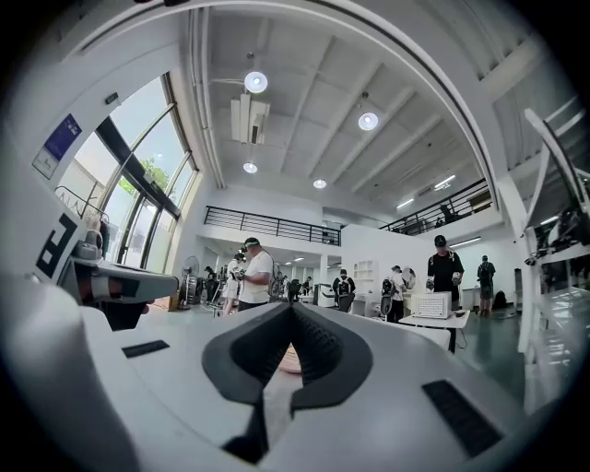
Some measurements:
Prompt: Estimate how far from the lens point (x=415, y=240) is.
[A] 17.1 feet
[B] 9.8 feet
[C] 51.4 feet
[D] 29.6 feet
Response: [B] 9.8 feet

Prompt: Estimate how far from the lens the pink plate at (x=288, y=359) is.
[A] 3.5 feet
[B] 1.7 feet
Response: [B] 1.7 feet

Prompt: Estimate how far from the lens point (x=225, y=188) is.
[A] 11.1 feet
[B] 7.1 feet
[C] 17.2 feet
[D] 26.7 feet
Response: [C] 17.2 feet

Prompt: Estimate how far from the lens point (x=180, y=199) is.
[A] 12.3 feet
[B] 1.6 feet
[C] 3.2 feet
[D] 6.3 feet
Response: [A] 12.3 feet

